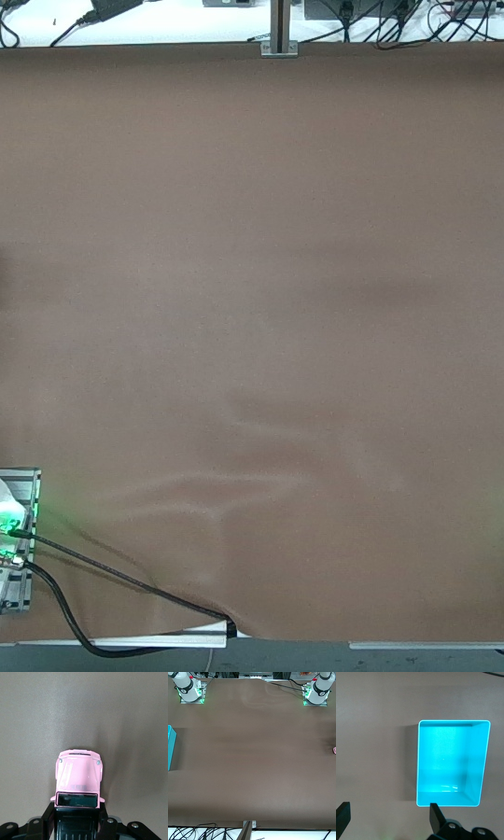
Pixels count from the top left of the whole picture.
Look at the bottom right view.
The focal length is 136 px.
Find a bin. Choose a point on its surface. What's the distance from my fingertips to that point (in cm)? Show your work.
Where the fingertips would meet: pixel (391, 805), depth ~ 16.4 cm
Bin: pixel (452, 763), depth ~ 57.8 cm
Forward = object depth - fingertip depth = 57.8 - 16.4 = 41.4 cm
Right of the fingertips ~ 23.4 cm
Down from the fingertips ~ -3.1 cm
Straight-line distance = sqrt(forward**2 + right**2 + down**2) = sqrt(41.4**2 + 23.4**2 + (-3.1)**2) = 47.7 cm
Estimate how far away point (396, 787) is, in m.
0.60
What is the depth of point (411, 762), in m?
0.58
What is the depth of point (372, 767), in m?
0.59
